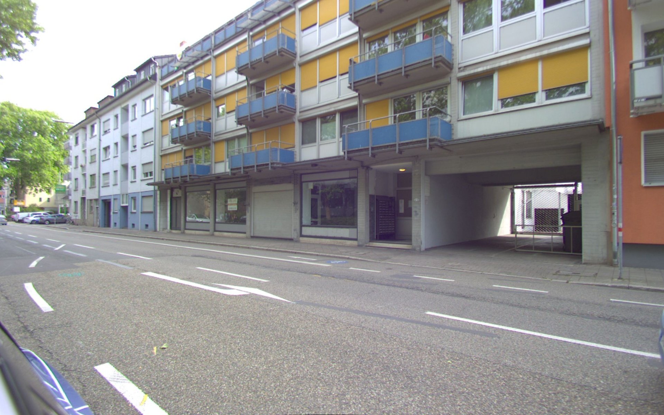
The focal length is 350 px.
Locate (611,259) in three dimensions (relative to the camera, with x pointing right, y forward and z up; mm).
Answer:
(7622, 9248, -1385)

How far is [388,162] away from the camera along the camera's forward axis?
13.8 m

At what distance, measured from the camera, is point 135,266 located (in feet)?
31.9

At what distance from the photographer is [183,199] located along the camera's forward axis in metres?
25.1

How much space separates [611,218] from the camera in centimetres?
925

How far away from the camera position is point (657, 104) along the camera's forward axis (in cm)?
802

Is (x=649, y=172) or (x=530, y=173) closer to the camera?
(x=649, y=172)

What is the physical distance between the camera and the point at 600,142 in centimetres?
946

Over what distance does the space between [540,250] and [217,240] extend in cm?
1580

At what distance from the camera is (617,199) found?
349 inches

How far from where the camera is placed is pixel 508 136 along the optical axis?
10127 millimetres

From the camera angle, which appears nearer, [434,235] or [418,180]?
[418,180]

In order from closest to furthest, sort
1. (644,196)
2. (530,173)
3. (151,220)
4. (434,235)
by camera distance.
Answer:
(644,196) < (434,235) < (530,173) < (151,220)

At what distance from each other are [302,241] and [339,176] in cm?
379

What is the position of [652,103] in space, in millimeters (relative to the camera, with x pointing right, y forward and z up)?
(7609, 8053, 2321)

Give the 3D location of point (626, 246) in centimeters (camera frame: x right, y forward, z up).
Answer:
(786, 905, -102)

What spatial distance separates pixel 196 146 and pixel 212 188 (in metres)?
3.54

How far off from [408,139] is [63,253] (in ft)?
45.5

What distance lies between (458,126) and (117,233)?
2834cm

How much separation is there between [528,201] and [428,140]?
1852 cm

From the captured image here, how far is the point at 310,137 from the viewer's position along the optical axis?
1698cm

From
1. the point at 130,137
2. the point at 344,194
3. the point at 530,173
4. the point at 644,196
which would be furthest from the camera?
the point at 130,137

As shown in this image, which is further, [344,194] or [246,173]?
[344,194]
